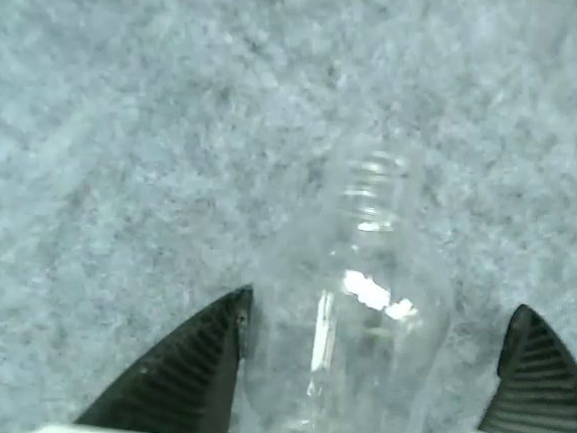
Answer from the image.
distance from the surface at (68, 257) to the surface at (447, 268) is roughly 9.9 centimetres
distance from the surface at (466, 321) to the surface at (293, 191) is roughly 6.0 centimetres
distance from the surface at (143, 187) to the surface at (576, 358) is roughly 12.7 centimetres
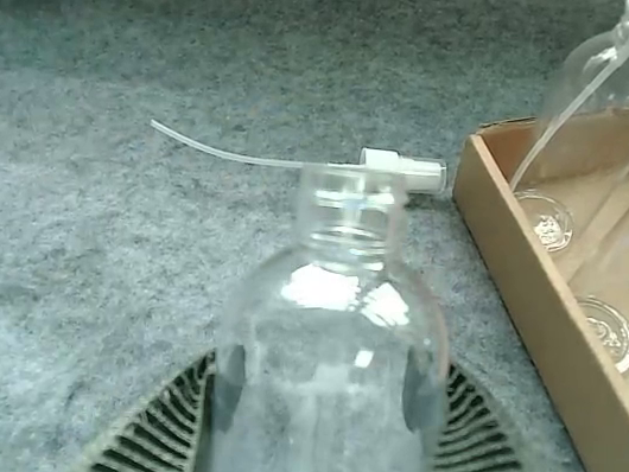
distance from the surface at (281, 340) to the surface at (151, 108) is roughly 23.1 centimetres
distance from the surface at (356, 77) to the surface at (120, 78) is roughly 14.3 centimetres
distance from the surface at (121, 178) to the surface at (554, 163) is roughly 20.6 centimetres
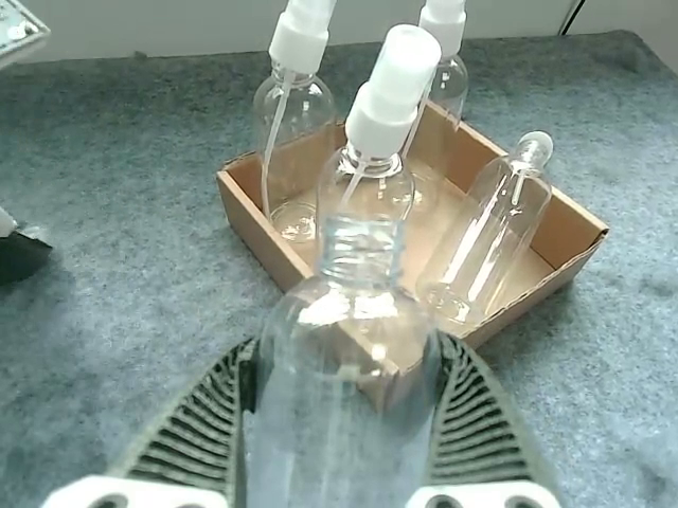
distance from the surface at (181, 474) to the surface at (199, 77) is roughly 38.4 centimetres
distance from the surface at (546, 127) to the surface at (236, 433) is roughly 37.6 centimetres
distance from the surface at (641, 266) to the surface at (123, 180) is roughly 33.7 centimetres
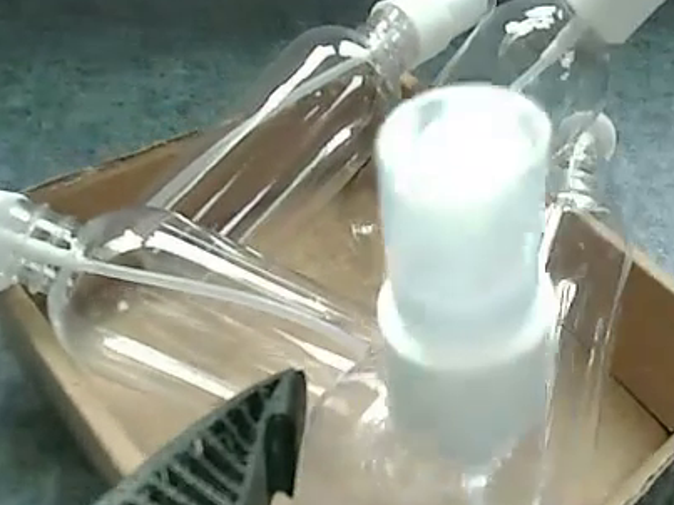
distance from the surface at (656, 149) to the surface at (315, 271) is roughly 17.9 centimetres
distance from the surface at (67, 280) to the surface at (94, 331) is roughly 1.5 centimetres
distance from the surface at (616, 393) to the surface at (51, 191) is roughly 18.2 centimetres
